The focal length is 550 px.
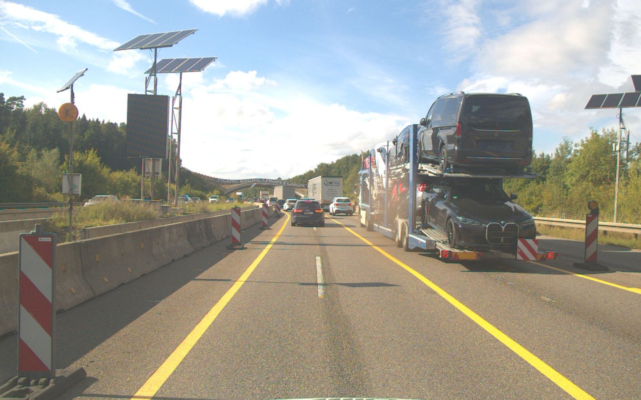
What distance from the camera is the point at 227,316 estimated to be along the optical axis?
7101mm

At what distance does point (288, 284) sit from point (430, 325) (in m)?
3.49

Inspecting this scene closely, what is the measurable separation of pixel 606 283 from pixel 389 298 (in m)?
4.57

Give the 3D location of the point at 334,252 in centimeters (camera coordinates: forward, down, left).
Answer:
(1538, 142, -39)

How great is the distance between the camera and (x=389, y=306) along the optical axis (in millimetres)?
7773

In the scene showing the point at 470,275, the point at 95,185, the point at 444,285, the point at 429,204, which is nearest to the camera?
the point at 444,285

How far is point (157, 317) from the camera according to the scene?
6.90 m

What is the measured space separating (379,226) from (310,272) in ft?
37.4

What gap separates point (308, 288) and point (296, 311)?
6.52 feet

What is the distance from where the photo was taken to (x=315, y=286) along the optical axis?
947 cm

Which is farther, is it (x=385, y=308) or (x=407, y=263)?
(x=407, y=263)

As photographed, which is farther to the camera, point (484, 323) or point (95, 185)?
point (95, 185)

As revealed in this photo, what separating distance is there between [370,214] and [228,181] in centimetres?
1039

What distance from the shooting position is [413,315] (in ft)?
23.6

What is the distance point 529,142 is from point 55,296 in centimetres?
992

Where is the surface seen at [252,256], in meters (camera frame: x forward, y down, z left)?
(14.43, 1.42, 1.79)

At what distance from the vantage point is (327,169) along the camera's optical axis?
63005mm

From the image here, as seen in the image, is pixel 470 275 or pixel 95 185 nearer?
pixel 470 275

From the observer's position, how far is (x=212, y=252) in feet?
51.1

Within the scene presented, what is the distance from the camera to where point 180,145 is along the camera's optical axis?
22.8 m

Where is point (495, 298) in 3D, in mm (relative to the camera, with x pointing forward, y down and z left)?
(8536, 1476, -2753)

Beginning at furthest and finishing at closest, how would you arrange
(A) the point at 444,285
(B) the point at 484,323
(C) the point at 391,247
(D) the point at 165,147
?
(D) the point at 165,147
(C) the point at 391,247
(A) the point at 444,285
(B) the point at 484,323

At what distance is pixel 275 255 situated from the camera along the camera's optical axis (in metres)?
14.5
